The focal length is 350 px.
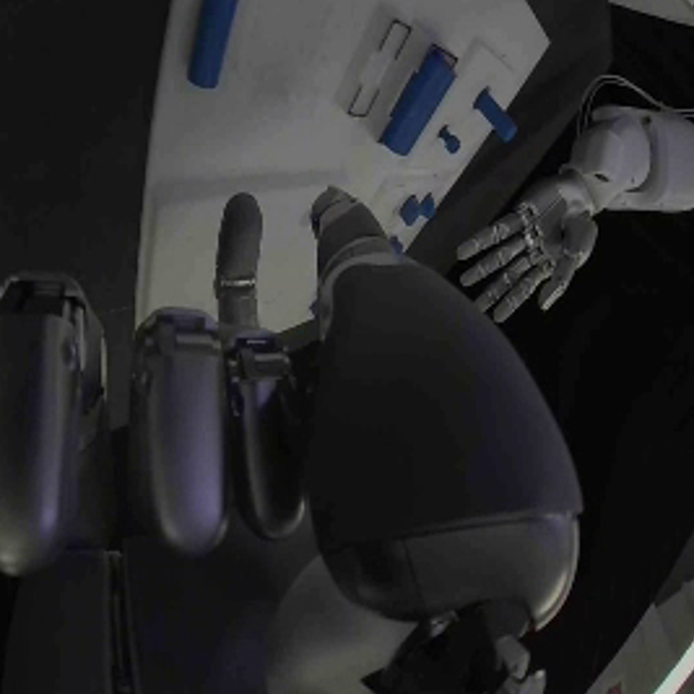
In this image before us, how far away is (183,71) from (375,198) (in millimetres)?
225

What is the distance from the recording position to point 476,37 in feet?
0.748

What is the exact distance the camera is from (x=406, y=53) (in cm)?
19.6

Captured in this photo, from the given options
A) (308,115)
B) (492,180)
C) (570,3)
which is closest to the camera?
(308,115)

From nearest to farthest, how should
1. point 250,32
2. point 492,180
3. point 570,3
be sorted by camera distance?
point 250,32 < point 570,3 < point 492,180

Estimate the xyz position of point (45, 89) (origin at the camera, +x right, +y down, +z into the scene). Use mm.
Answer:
(-124, -82, 92)

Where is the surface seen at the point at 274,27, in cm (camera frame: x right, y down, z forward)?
(-3.1, -11.9, 13.2)

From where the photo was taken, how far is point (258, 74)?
0.488 feet

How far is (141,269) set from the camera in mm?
200

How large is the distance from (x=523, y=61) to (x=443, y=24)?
0.182 meters

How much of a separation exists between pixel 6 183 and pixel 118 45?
78 mm

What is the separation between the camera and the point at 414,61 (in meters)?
0.207

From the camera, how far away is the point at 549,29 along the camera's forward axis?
0.950 feet

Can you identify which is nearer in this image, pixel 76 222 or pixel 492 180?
pixel 76 222

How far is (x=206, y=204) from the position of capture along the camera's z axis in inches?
7.53

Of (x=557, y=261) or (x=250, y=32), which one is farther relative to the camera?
(x=557, y=261)

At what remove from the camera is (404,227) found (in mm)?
429

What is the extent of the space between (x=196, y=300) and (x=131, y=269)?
0.058 metres

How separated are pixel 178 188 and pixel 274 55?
0.079 m

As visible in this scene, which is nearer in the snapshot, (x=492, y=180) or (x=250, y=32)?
(x=250, y=32)

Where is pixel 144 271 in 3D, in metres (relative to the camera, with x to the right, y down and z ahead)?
(-0.134, -0.038, 0.203)

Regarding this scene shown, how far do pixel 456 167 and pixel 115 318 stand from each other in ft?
1.289

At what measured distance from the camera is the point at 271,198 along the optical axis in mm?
226
